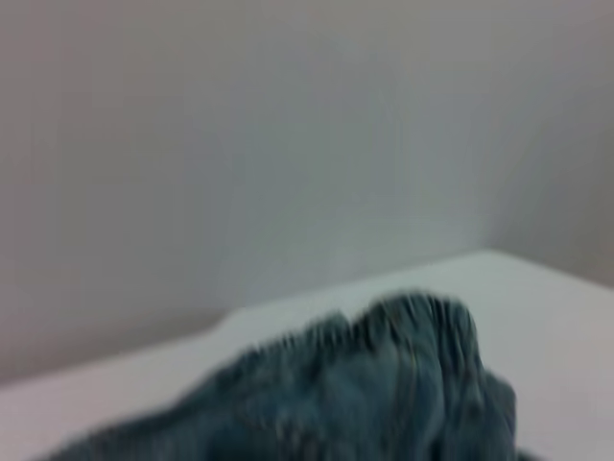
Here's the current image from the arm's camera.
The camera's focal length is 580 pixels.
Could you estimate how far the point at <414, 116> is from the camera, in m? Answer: It's 0.562 m away.
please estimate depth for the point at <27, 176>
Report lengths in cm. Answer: It's roughly 35.2 cm from the lens.
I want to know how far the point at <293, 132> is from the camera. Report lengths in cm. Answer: It's roughly 47.4 cm from the lens.
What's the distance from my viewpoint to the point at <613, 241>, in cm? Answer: Maybe 97.5 cm.
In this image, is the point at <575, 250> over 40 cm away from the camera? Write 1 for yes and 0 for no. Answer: 1
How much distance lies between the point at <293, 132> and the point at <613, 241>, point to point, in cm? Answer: Approximately 73.0 cm.
